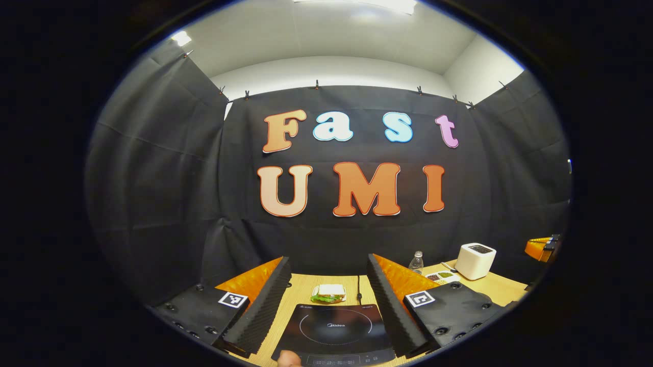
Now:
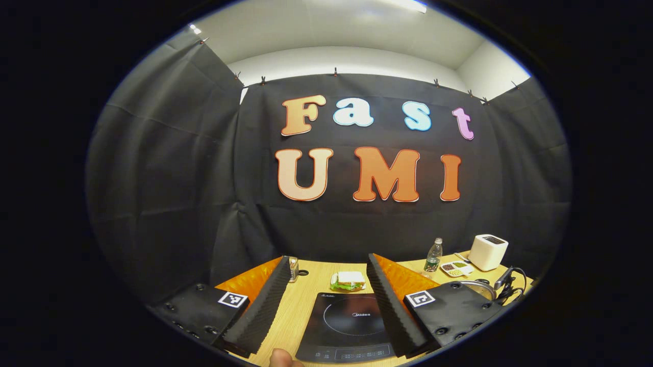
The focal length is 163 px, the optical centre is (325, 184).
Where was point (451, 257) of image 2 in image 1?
[437, 267]
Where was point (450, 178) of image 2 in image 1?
[433, 189]
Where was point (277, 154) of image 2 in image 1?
[259, 171]
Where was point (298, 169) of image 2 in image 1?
[279, 186]
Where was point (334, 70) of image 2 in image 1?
[316, 83]
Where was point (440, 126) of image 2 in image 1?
[422, 135]
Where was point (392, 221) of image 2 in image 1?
[373, 234]
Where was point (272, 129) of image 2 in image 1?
[254, 145]
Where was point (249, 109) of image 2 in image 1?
[233, 125]
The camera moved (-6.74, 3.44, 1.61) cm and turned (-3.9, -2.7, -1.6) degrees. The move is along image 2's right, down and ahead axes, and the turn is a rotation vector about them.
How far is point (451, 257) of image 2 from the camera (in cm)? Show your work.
Same point in image 1: (437, 267)
Lens distortion: too large to triangulate
Depth ≈ 62.4 cm
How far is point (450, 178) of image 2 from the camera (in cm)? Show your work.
Same point in image 1: (433, 189)
Lens distortion: too large to triangulate
Depth ≈ 73.2 cm
